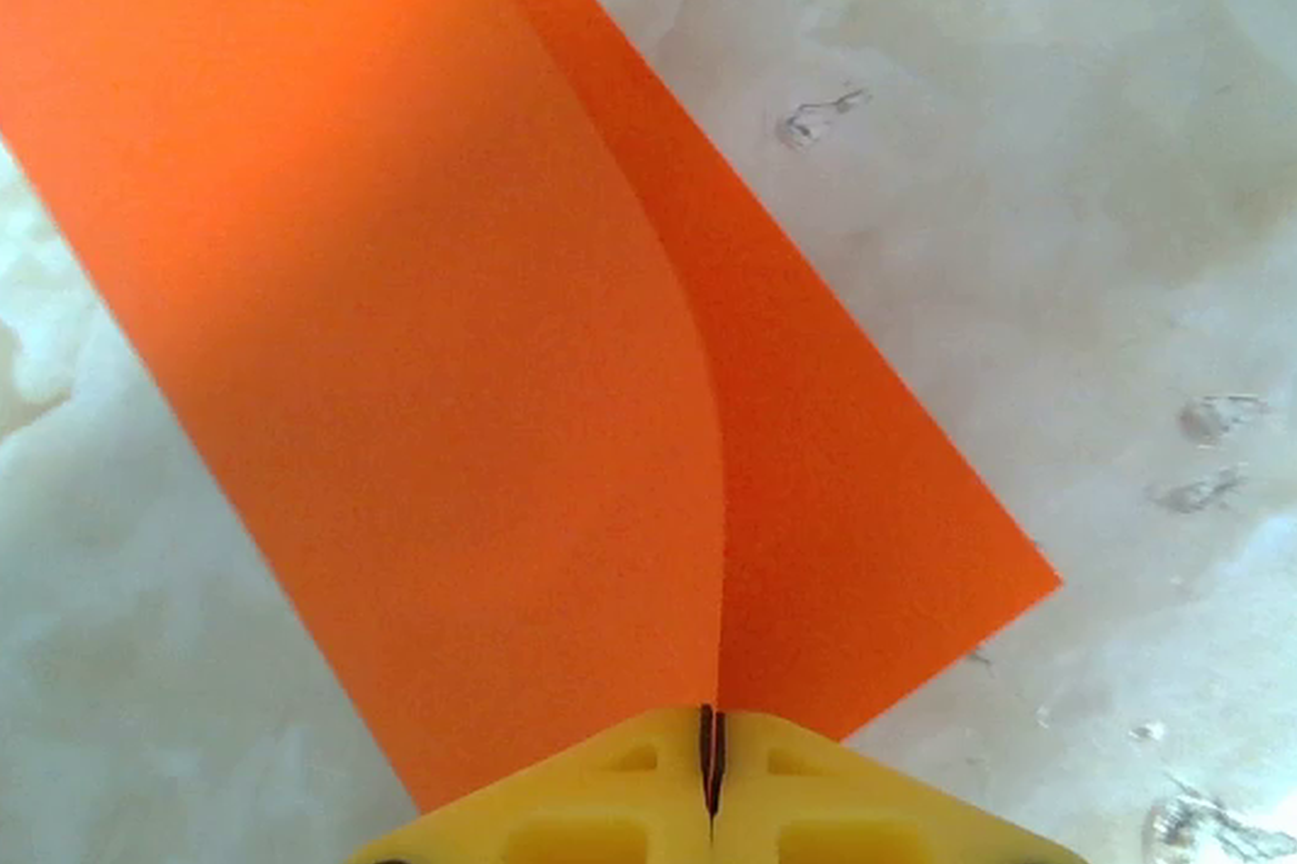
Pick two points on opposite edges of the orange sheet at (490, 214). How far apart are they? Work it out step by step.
True size ≈ 9.8 cm
Edge pixels: (199, 447), (658, 82)
Size in pixels = √((658 - 199)² + (447 - 82)²) = 586 px
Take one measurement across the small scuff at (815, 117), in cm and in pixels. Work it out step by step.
True size ≈ 1.3 cm
Edge pixels: (783, 143), (850, 90)
Size in pixels = √((850 - 783)² + (143 - 90)²) = 85 px
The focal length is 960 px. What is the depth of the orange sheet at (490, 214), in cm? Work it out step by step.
Depth = focal length × true size / size in pixels = 960 × 9.8 / 586 = 16.1 cm
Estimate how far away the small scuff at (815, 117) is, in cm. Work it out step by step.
Depth = focal length × true size / size in pixels = 960 × 1.3 / 85 = 14.7 cm
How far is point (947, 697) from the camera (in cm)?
13.3
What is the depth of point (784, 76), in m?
0.147
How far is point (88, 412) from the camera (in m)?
0.167
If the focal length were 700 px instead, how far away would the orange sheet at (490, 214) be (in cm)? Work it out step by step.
Depth = focal length × true size / size in pixels = 700 × 9.8 / 586 = 11.7 cm
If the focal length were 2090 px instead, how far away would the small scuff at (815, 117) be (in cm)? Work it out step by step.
Depth = focal length × true size / size in pixels = 2090 × 1.3 / 85 = 32.0 cm
